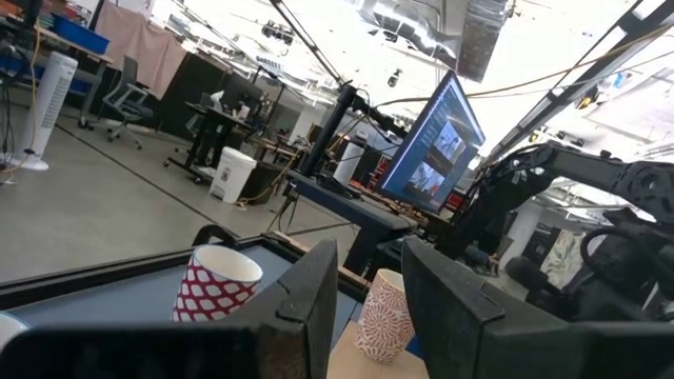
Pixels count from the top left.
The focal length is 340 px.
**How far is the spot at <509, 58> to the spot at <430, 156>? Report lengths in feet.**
10.0

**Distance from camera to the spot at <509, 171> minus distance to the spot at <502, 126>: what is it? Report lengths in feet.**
-10.7

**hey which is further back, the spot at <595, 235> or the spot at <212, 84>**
spot at <212, 84>

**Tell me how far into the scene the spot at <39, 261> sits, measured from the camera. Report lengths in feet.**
5.2

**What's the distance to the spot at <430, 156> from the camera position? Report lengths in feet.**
3.7

